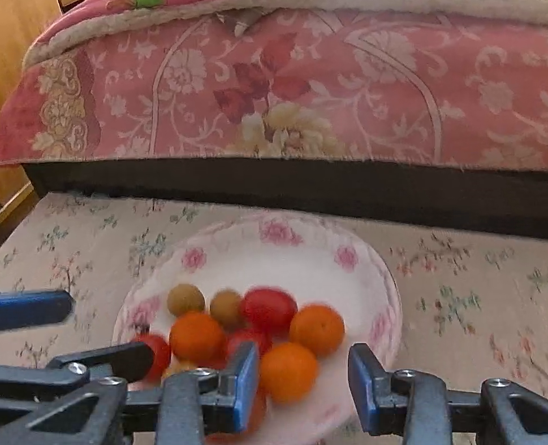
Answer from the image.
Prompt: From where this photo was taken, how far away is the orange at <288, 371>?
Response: 213 millimeters

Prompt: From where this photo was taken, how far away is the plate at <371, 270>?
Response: 257 millimeters

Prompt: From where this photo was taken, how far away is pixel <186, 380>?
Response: 92 millimeters

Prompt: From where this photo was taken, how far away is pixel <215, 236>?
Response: 312 millimeters

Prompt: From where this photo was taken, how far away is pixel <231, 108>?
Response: 329 millimeters

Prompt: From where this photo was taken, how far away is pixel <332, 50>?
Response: 279 millimeters

